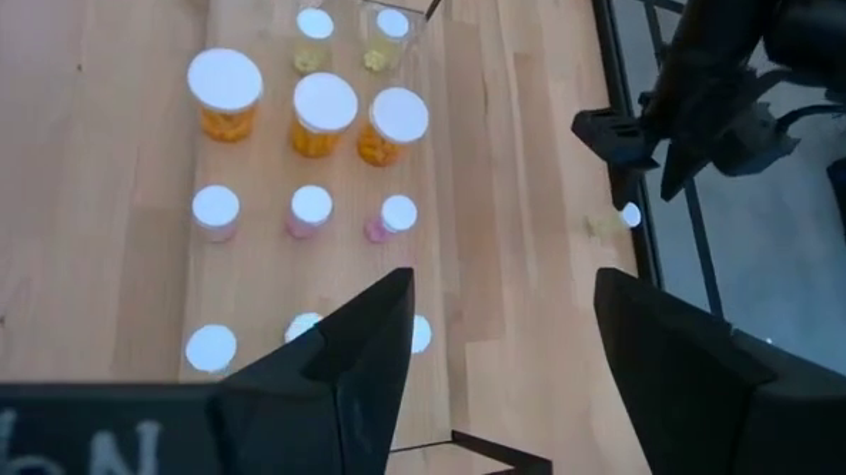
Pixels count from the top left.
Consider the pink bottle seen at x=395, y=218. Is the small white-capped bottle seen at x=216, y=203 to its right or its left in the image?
Left
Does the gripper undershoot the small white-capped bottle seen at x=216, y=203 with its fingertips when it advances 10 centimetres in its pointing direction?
Yes
